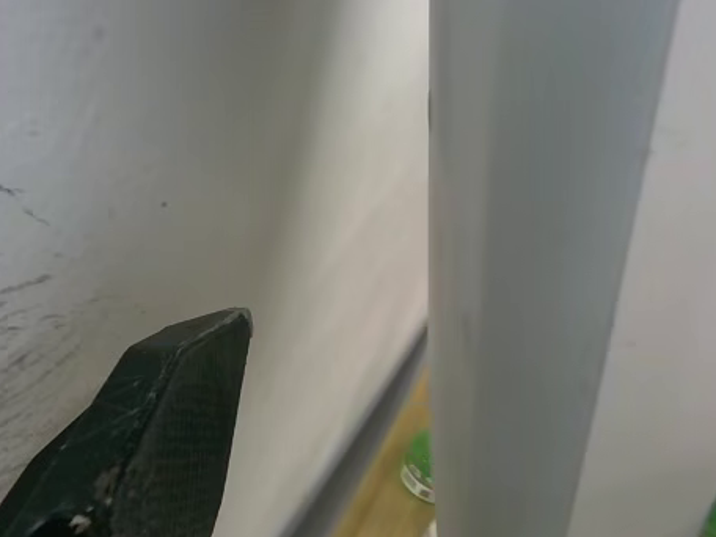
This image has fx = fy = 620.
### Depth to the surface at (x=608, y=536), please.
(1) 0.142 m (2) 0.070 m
2

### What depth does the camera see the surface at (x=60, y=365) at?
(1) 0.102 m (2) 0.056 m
1

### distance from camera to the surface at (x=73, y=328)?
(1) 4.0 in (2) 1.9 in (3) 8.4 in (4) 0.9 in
1

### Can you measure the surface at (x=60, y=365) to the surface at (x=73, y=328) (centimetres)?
0.6 cm

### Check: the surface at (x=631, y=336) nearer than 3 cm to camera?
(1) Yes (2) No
2

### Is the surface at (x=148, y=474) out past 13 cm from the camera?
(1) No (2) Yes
1

